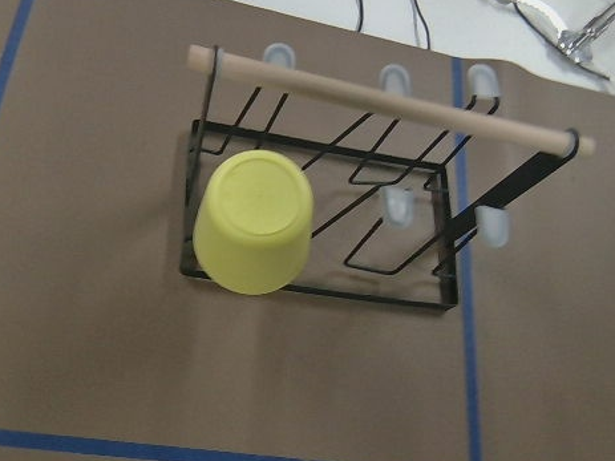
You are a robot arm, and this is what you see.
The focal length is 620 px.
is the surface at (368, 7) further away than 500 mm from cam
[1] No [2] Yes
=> [2] Yes
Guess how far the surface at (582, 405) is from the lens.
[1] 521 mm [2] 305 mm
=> [1] 521 mm
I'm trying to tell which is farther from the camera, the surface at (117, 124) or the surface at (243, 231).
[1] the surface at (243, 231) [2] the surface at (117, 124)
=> [2] the surface at (117, 124)
